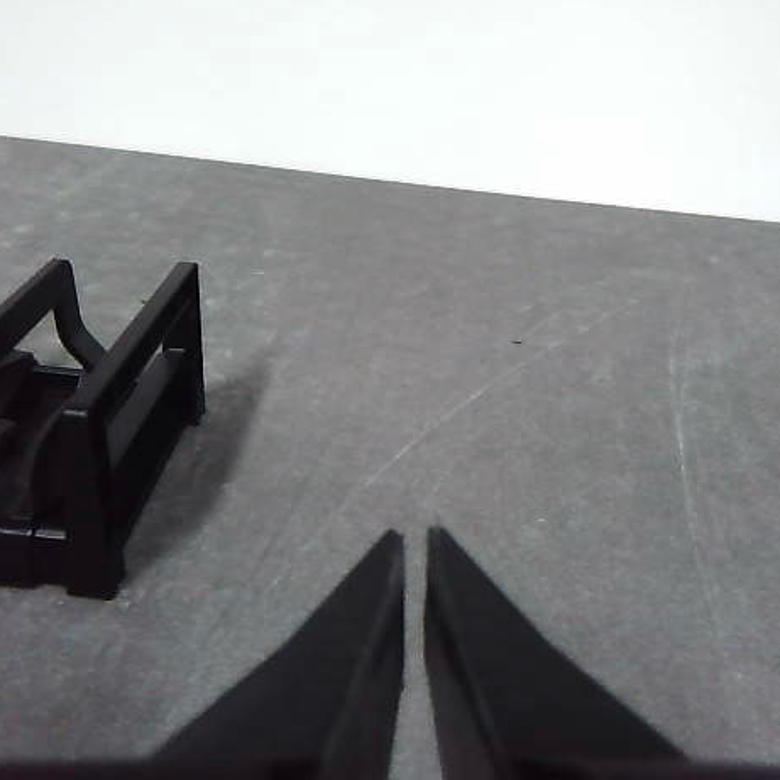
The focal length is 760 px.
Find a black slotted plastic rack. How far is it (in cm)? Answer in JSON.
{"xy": [21, 427], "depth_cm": 32.8}
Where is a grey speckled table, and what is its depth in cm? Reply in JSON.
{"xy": [567, 406], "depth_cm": 40.7}
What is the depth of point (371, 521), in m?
0.32
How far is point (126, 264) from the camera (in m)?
0.50
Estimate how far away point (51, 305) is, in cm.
31.1
